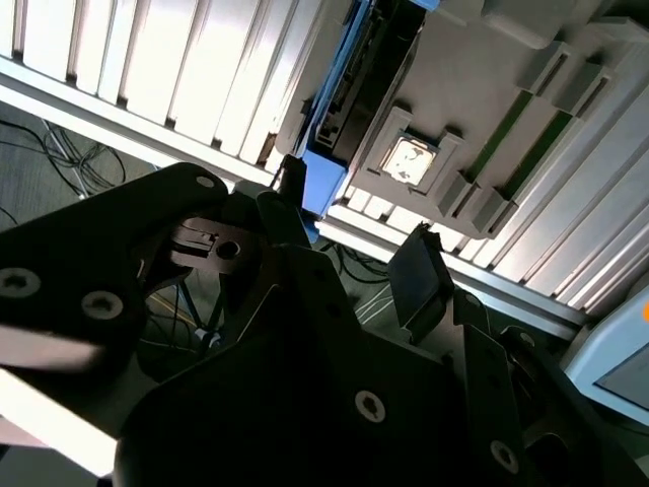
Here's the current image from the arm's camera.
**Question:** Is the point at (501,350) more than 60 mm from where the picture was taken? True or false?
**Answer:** True.

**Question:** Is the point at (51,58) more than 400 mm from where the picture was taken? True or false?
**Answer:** False.

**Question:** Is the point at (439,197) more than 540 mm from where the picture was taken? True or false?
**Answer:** False.

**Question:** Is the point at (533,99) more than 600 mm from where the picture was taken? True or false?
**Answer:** False.

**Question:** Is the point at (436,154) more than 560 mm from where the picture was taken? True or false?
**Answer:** False.

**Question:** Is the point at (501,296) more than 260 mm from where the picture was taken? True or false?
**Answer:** True.

